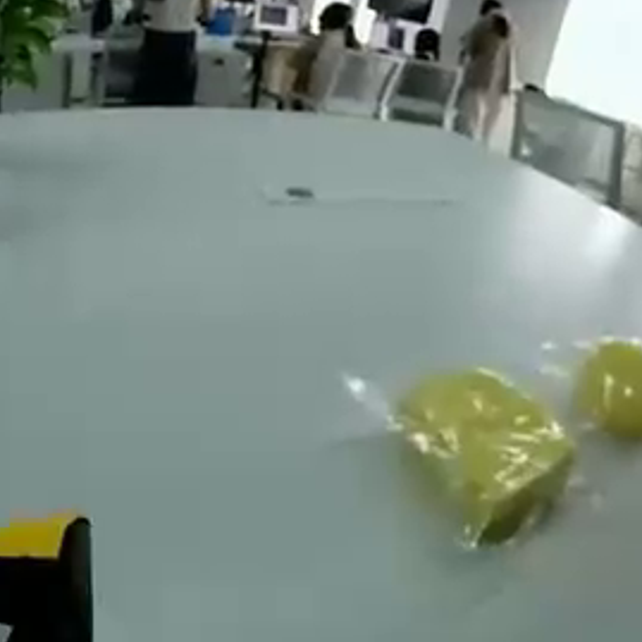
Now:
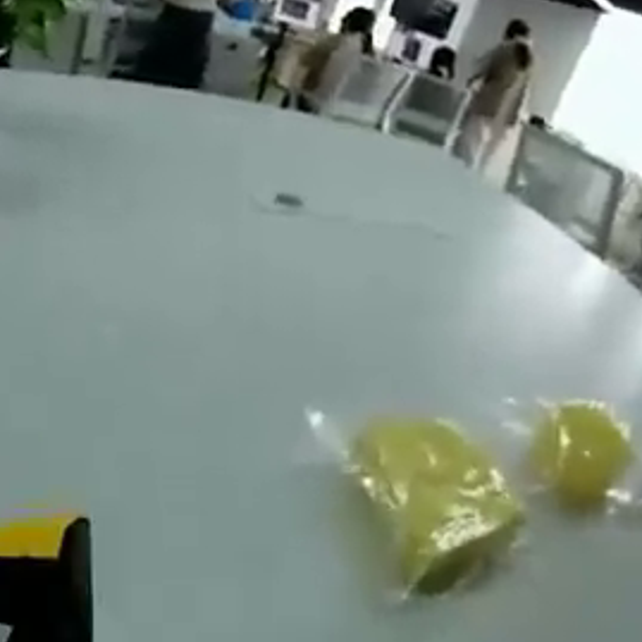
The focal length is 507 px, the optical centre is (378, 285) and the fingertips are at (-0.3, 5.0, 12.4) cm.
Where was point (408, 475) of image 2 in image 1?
[457, 425]
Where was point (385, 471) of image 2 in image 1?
[434, 424]
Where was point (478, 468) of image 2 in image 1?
[527, 413]
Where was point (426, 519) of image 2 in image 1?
[482, 465]
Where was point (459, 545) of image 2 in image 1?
[523, 485]
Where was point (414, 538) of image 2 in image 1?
[474, 484]
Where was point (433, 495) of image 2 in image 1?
[486, 440]
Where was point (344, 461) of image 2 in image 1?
[391, 422]
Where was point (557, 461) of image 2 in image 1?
[602, 400]
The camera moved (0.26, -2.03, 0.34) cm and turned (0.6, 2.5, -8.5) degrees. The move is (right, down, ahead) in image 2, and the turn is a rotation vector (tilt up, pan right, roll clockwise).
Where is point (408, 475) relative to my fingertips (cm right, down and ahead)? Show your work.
Match in image 1: (457, 425)
Lens distortion: too large to triangulate
Estimated depth: about 26.3 cm
Right of the camera: about 1.6 cm
Down from the camera: about 10.3 cm
Offset = (right, down, depth) - fingertips = (1.6, 10.3, 26.3) - (-0.3, 5.0, 12.4) = (1.9, 5.3, 13.9) cm
Between the fingers? no
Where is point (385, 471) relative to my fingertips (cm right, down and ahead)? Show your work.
Match in image 1: (434, 424)
Lens distortion: too large to triangulate
Estimated depth: about 26.0 cm
Right of the camera: about 0.4 cm
Down from the camera: about 10.0 cm
Offset = (right, down, depth) - fingertips = (0.4, 10.0, 26.0) - (-0.3, 5.0, 12.4) = (0.7, 5.0, 13.6) cm
Between the fingers? no
